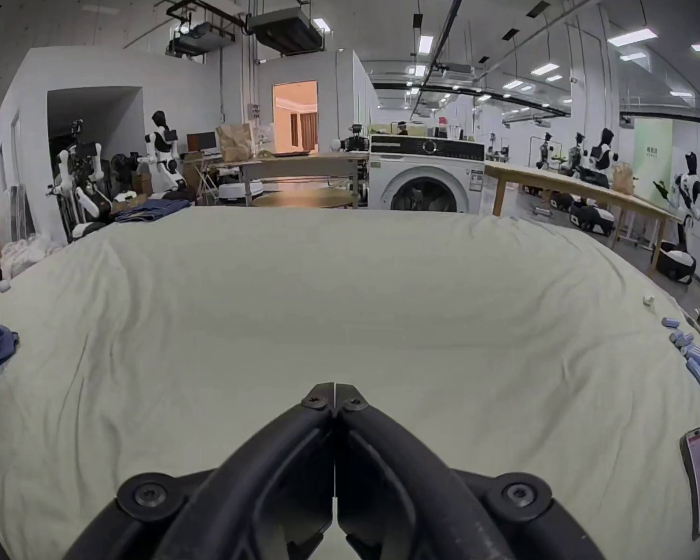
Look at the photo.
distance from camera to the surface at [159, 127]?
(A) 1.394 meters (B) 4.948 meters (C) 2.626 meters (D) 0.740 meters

(C)

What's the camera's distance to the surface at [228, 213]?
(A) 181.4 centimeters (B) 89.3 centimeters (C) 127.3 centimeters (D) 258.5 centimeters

(B)

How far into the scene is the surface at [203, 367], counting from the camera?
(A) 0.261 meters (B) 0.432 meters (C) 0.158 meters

(A)

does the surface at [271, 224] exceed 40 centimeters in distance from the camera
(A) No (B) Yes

(B)

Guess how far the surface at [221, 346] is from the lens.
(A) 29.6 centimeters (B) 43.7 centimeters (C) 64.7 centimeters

(A)

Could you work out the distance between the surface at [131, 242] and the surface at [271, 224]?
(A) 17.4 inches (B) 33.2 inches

(A)

